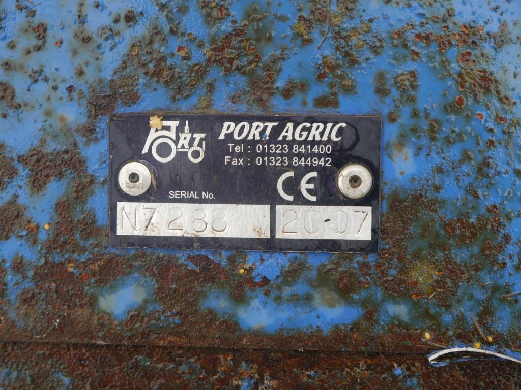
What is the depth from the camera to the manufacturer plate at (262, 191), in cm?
21.0
